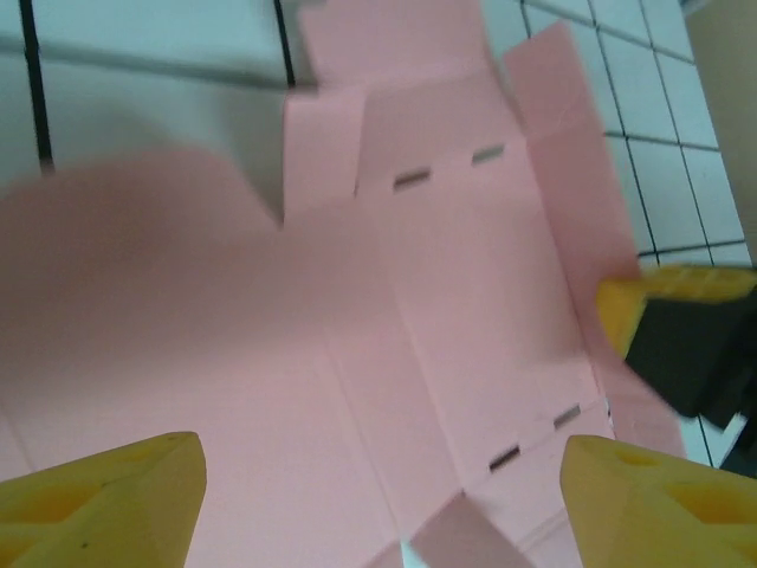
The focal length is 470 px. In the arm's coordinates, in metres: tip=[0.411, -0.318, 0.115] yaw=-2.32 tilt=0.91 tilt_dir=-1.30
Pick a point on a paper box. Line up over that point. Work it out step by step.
Paper box: at (385, 360)
Where the gripper would land: (231, 439)
Error right in the picture ≈ 0.062 m
Error up in the picture ≈ 0.033 m
Picture right, in the arm's axes = (cos(yaw), sin(yaw)) = (cos(-2.32), sin(-2.32)) = (-0.681, -0.732)
Picture up, in the arm's axes = (-sin(yaw), cos(yaw)) = (0.732, -0.681)
Move = error right × picture right + error up × picture up = 0.062 × (-0.681, -0.732) + 0.033 × (0.732, -0.681) = (-0.018, -0.068) m
Target = tip + move = (0.411, -0.318) + (-0.018, -0.068) = (0.393, -0.386) m
Length of the move = √((-0.018)² + (-0.068)²) = 0.070 m
Lined up before the move (within 0.02 m)? 0.070 ≥ 0.02, so no
